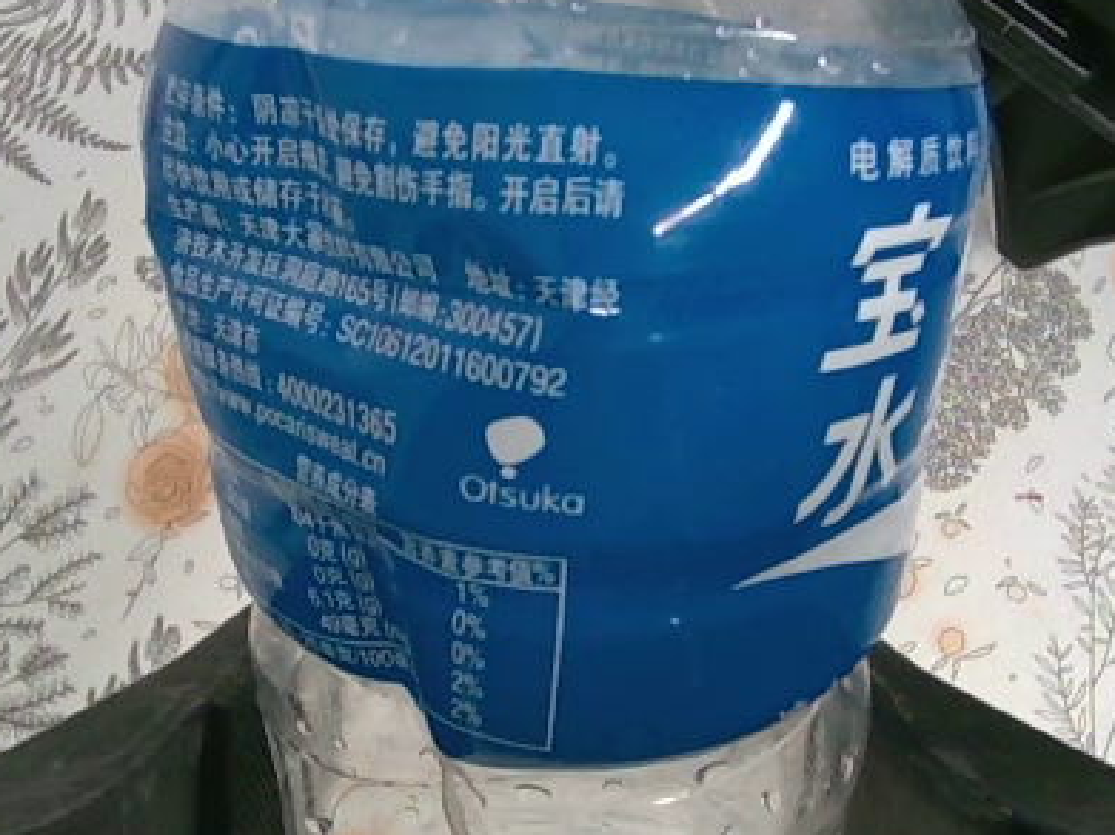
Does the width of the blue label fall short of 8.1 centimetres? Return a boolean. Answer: true
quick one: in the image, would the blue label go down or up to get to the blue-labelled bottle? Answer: up
